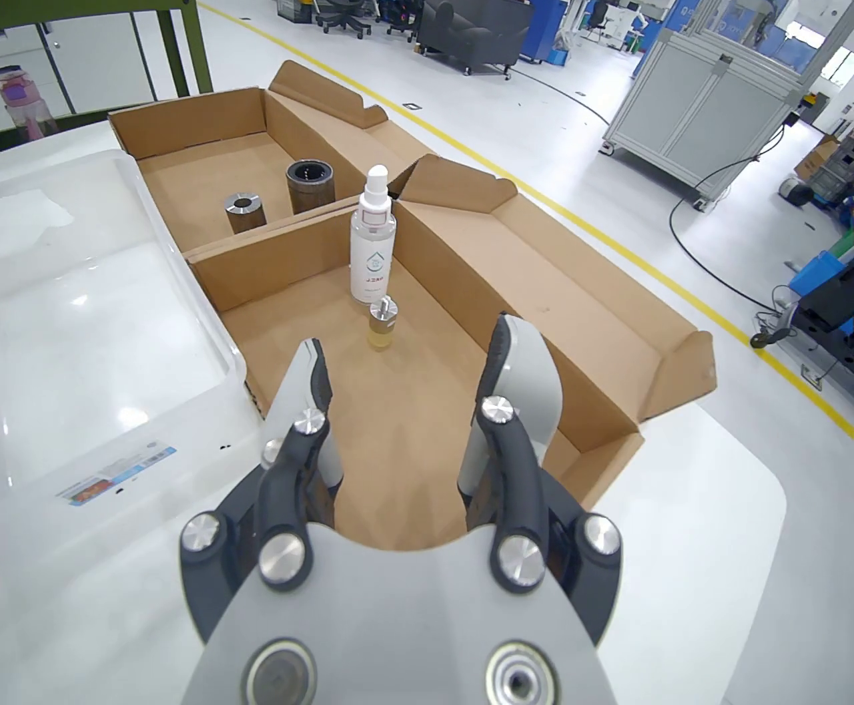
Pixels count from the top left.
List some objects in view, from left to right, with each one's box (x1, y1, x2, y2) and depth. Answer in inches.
cardboard box: [109, 61, 429, 252], 18.0 in
cardboard box: [187, 156, 716, 549], 13.5 in
small metal cylinder: [224, 192, 266, 234], 13.0 in
small metal cylinder: [286, 160, 336, 214], 13.4 in
white spray bottle: [350, 165, 396, 304], 10.7 in
small metal cylinder: [368, 295, 398, 350], 11.4 in
black sofa: [417, 0, 534, 78], 113.9 in
blue plastic bin: [545, 49, 568, 66], 174.8 in
black office chair: [585, 0, 609, 43], 207.0 in
gray metal cabinet: [600, 0, 854, 210], 77.3 in

